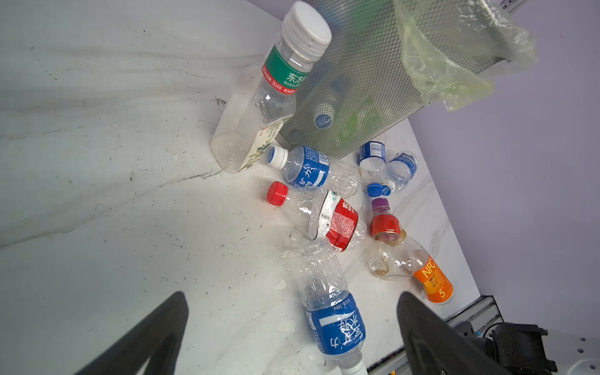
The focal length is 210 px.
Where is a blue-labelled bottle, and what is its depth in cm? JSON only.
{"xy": [311, 169], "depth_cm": 31.6}
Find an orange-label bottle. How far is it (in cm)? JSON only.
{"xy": [438, 288], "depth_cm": 40.1}
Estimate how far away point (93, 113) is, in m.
0.24
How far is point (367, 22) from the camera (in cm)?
21.1
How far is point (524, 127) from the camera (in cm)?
59.0
